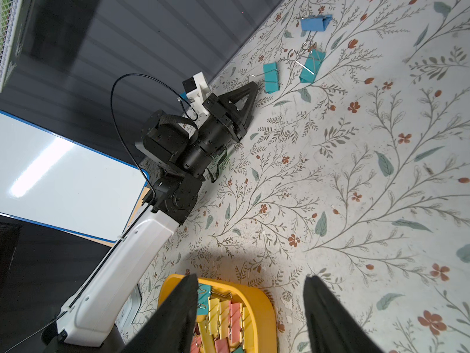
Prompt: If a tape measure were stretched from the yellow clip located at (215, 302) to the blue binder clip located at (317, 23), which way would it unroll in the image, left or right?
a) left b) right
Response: b) right

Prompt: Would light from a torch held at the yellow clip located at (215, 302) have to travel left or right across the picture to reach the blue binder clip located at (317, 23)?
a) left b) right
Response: b) right

